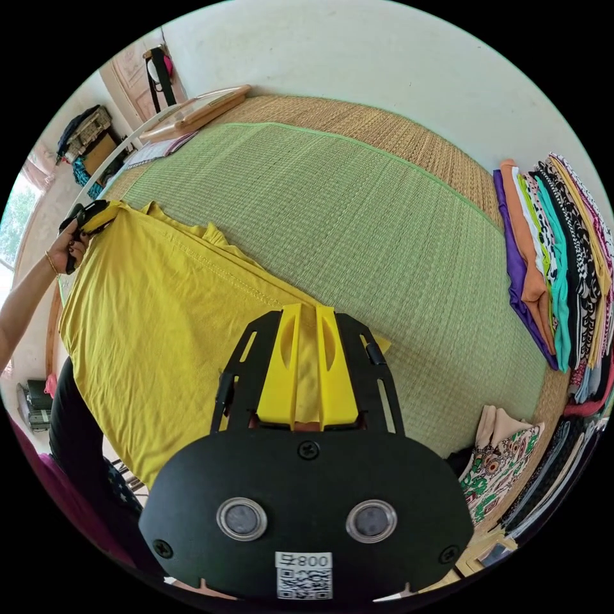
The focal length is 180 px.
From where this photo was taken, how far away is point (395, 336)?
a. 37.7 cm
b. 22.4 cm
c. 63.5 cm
b. 22.4 cm
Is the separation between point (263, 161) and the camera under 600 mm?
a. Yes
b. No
a. Yes
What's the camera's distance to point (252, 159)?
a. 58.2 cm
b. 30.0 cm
b. 30.0 cm
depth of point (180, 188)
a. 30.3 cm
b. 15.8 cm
a. 30.3 cm
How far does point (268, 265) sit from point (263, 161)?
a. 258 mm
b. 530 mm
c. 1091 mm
a. 258 mm
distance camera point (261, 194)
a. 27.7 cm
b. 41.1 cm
a. 27.7 cm
